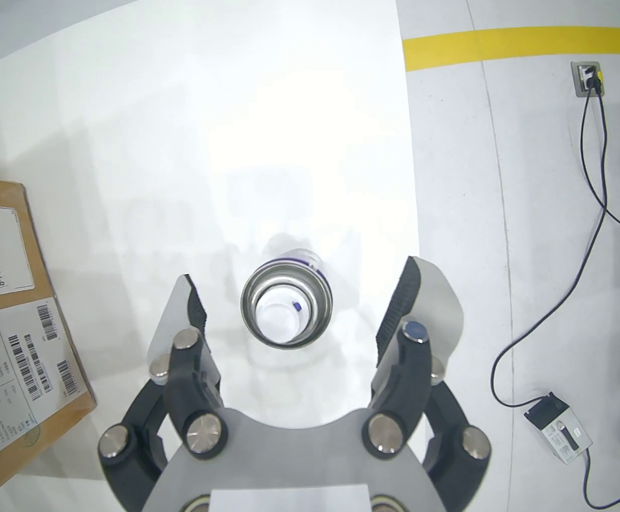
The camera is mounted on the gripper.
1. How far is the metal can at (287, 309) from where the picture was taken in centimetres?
9.0
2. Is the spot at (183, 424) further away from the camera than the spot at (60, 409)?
nope
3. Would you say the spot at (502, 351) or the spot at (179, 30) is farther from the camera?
spot at (502, 351)
